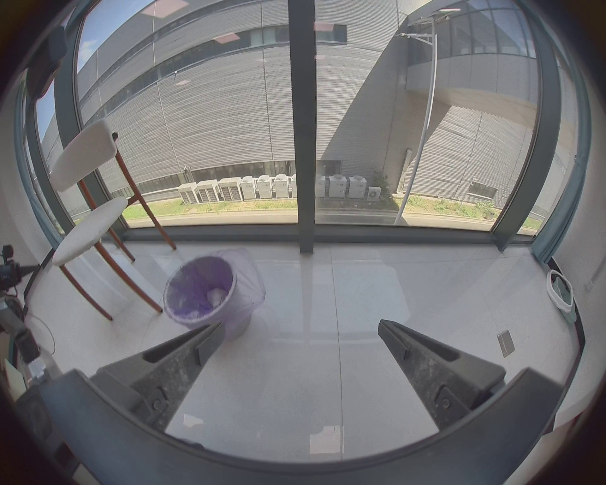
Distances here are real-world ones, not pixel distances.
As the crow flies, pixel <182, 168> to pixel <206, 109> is 263 millimetres.
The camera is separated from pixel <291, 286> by 519 millimetres.
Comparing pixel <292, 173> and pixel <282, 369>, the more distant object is pixel <292, 173>.
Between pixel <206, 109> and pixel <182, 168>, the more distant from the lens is pixel <182, 168>.
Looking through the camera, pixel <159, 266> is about 569 millimetres away.
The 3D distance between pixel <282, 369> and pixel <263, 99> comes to 741 millimetres.
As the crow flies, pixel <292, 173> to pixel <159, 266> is 682 millimetres.
